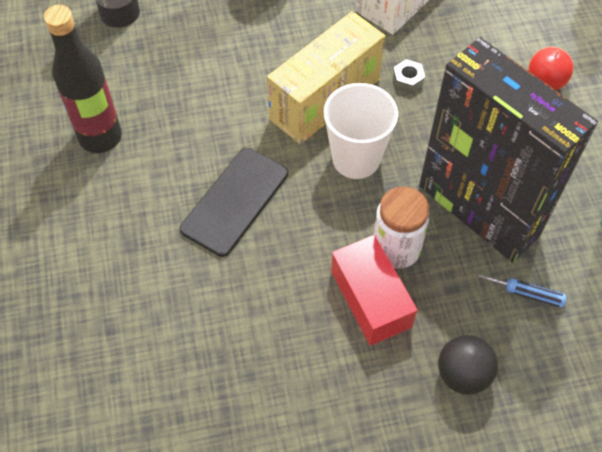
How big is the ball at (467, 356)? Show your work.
True span ≈ 6.4 cm
Opposite edges: (467, 335), (467, 394)
Span in pixels = 394 − 335 = 59 px
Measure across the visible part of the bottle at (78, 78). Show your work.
True span ≈ 5.7 cm
Opposite edges: (57, 86), (102, 71)
Span in pixels = √((102 − 57)² + (86 − 71)²) = 47 px
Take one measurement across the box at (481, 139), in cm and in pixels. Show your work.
True span ≈ 17.4 cm
Opposite edges: (436, 107), (560, 195)
Span in pixels = √((560 − 436)² + (195 − 107)²) = 152 px
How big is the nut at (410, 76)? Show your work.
True span ≈ 4.3 cm
Opposite edges: (393, 72), (423, 80)
Span in pixels = √((423 − 393)² + (80 − 72)²) = 31 px
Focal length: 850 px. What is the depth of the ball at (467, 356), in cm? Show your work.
Distance from the camera = focal length × true span ÷ span in pixels = 850 × 6.4 ÷ 59 = 92.2 cm
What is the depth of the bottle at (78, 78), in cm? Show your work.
Distance from the camera = focal length × true span ÷ span in pixels = 850 × 5.7 ÷ 47 = 103.1 cm
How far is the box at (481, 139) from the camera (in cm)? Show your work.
Distance from the camera = focal length × true span ÷ span in pixels = 850 × 17.4 ÷ 152 = 97.3 cm
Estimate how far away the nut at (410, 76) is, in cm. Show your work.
Distance from the camera = focal length × true span ÷ span in pixels = 850 × 4.3 ÷ 31 = 117.9 cm
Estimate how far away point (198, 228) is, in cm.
107.7
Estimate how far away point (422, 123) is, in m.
1.17
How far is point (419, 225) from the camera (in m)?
0.97
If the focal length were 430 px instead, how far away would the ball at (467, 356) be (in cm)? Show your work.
Distance from the camera = focal length × true span ÷ span in pixels = 430 × 6.4 ÷ 59 = 46.6 cm
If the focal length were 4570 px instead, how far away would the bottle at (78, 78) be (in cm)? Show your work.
Distance from the camera = focal length × true span ÷ span in pixels = 4570 × 5.7 ÷ 47 = 554.2 cm
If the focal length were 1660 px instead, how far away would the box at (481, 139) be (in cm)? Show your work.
Distance from the camera = focal length × true span ÷ span in pixels = 1660 × 17.4 ÷ 152 = 190.0 cm
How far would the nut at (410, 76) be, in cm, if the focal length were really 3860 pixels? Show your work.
Distance from the camera = focal length × true span ÷ span in pixels = 3860 × 4.3 ÷ 31 = 535.4 cm
